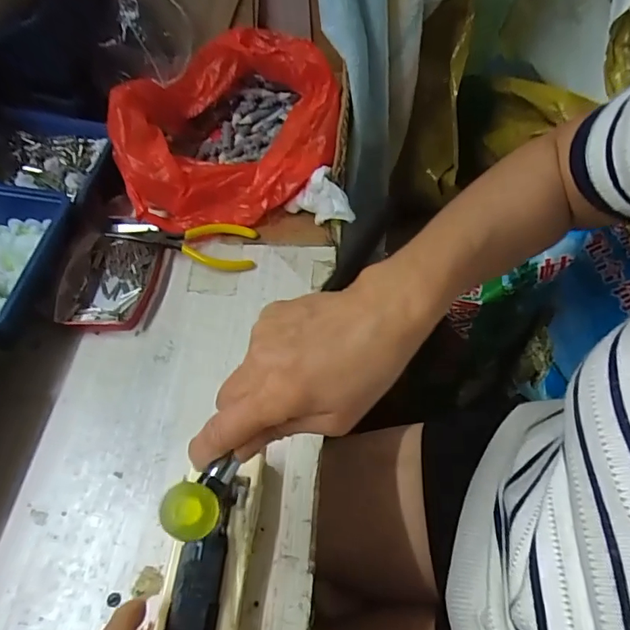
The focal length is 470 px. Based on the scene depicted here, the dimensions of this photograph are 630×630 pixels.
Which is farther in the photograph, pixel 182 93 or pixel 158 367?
pixel 182 93

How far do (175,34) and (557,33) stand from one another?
0.46 metres

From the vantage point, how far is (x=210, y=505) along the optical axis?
0.21m

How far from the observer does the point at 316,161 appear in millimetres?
437

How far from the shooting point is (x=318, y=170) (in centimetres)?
43.2

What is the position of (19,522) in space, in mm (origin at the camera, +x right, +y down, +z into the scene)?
(-193, 135, 306)

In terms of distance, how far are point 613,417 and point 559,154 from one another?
0.17m

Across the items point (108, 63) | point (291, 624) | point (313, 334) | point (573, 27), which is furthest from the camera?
point (573, 27)

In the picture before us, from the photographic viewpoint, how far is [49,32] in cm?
44.6

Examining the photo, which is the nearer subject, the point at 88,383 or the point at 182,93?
the point at 88,383

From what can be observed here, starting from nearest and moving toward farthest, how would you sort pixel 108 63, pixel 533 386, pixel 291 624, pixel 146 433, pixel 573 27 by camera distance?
pixel 291 624, pixel 146 433, pixel 108 63, pixel 573 27, pixel 533 386

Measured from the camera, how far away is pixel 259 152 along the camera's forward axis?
1.620 ft

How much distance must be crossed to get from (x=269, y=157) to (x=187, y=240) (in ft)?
0.35

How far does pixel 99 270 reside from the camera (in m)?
0.42

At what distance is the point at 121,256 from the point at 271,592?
30.8 cm

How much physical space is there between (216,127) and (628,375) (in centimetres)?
47.9

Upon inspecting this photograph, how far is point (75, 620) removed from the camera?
10.83 inches

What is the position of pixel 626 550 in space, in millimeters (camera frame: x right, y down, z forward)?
(121, 91, 182)

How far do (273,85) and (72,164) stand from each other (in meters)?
0.23

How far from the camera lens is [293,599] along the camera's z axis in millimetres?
275

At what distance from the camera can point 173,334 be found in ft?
1.27

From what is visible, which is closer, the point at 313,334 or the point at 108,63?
the point at 313,334

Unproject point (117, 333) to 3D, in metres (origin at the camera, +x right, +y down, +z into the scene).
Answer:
(-0.163, 0.015, 0.387)
